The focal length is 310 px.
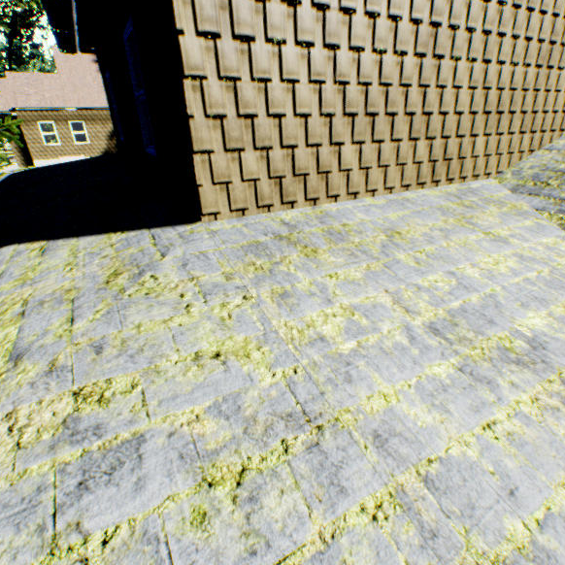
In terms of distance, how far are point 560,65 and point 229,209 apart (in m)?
5.81

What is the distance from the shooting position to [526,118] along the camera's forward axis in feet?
17.2

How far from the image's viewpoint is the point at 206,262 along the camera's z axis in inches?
106

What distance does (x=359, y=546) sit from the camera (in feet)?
3.99

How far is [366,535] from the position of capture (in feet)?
4.09

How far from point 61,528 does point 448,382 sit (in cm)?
205

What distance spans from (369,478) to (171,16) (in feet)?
11.6

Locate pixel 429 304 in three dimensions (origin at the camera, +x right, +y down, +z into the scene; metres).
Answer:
(1.17, 0.18, 2.51)

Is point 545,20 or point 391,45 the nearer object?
point 391,45

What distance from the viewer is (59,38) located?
819cm

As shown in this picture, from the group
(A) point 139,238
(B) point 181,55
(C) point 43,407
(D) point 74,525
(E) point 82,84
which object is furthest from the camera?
(E) point 82,84

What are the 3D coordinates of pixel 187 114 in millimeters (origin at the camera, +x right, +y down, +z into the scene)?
(-847, -1494, 2798)

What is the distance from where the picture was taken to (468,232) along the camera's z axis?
3.64 metres

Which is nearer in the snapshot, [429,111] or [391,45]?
[391,45]

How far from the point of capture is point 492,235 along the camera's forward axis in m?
3.64

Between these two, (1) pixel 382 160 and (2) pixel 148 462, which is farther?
(1) pixel 382 160

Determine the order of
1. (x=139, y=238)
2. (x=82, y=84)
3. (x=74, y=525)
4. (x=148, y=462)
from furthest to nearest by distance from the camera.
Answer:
(x=82, y=84) → (x=139, y=238) → (x=148, y=462) → (x=74, y=525)

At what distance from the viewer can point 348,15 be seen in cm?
316

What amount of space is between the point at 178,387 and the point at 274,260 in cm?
145

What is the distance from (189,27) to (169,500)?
326 centimetres

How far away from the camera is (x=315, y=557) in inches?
46.1

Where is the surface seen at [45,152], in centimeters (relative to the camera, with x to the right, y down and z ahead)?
(-1822, -989, 2361)

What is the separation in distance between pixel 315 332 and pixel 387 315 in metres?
0.62
